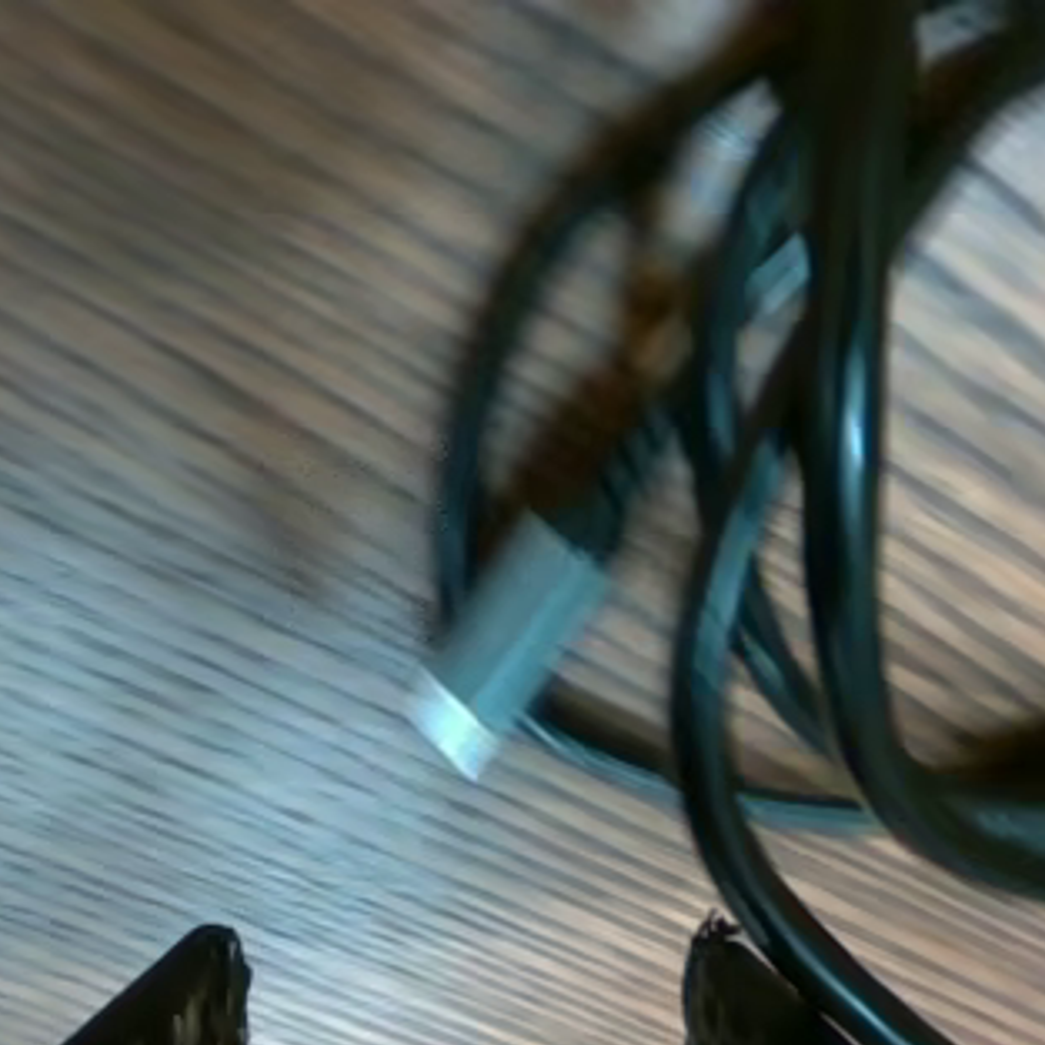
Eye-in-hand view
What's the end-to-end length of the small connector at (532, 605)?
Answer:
roughly 2.6 cm
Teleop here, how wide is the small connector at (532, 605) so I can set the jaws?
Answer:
roughly 1.1 cm
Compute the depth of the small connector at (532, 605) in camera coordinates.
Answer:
roughly 11.1 cm
